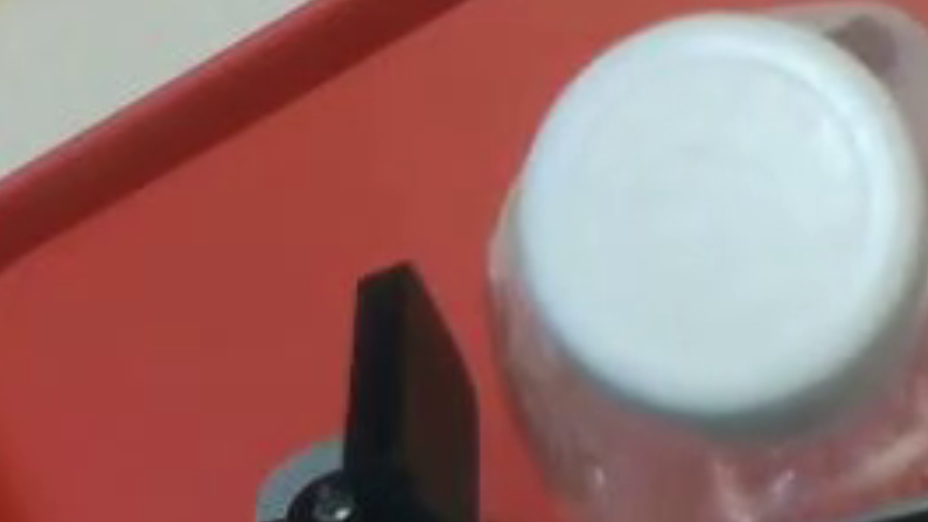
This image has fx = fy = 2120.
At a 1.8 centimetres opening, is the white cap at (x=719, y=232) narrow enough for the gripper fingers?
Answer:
No
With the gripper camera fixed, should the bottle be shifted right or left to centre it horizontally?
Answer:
left
